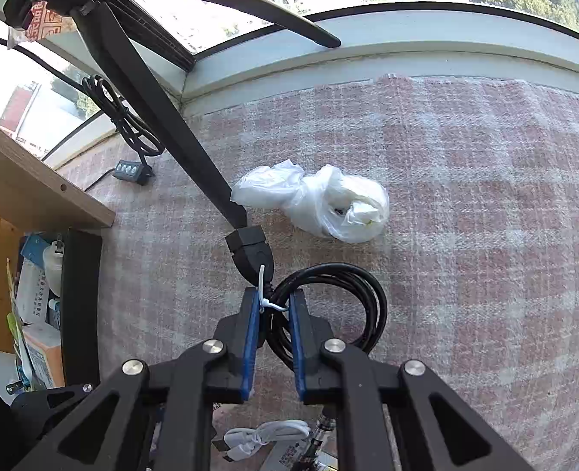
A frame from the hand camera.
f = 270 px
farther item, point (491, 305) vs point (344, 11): Point (344, 11)
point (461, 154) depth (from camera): 0.14 m
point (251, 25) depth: 0.18 m
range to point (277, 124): 0.19 m
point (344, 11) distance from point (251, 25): 0.09 m
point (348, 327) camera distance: 0.15 m
